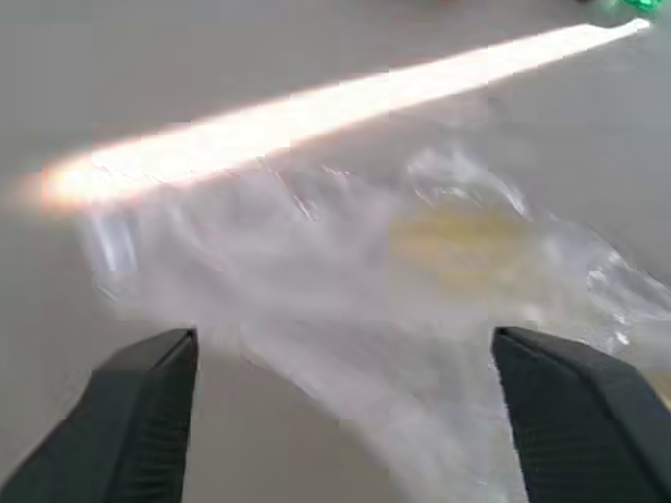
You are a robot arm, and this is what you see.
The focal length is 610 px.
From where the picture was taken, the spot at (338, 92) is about 12.8 in away.
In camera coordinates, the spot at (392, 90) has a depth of 13.6 in.
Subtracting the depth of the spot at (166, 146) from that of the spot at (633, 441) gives -7.2 in.
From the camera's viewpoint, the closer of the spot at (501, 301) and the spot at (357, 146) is the spot at (501, 301).
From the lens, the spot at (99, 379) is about 2.9 in away.
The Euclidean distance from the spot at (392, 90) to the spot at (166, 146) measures 5.7 in.
